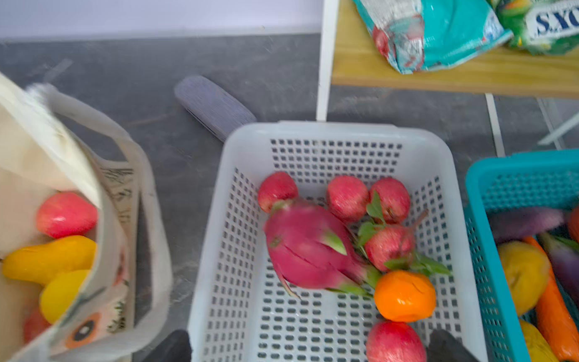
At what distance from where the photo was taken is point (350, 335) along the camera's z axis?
33.5 centimetres

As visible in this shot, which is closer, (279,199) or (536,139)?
(279,199)

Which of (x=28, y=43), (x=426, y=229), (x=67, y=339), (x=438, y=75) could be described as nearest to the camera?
(x=67, y=339)

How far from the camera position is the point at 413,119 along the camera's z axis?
454 millimetres

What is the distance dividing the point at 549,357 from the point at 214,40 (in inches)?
25.90

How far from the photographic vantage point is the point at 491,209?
0.357m

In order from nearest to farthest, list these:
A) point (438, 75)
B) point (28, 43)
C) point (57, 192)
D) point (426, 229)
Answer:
point (438, 75)
point (426, 229)
point (57, 192)
point (28, 43)

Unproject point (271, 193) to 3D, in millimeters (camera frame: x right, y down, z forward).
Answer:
(-21, 15, 359)

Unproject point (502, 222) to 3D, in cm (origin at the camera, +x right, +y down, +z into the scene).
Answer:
(26.9, 4.9, 33.4)

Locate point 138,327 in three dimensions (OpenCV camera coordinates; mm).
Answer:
(-107, 98, 207)

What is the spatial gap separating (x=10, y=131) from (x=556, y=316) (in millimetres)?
602

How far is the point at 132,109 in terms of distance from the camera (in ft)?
1.669

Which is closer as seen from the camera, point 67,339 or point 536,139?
point 67,339

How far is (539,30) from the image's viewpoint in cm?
26.7

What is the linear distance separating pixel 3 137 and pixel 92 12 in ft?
1.277

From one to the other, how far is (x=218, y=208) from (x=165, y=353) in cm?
23.1

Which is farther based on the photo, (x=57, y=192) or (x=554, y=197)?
(x=57, y=192)

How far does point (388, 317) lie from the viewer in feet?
0.920

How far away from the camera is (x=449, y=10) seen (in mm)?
269

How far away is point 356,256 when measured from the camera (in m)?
0.332

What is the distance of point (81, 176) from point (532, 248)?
44.4cm

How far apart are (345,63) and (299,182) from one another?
16.8 centimetres

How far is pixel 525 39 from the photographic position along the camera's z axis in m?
0.269
